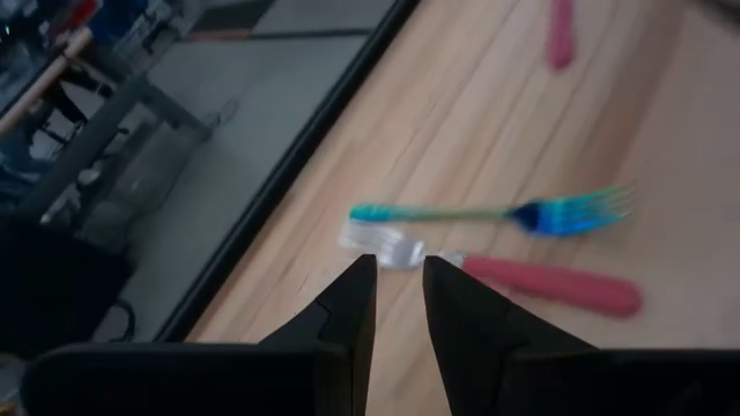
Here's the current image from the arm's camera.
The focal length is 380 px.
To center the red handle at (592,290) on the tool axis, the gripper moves 11.1 centimetres right and 5.5 centimetres down.
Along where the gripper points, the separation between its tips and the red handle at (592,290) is 8.1 centimetres.
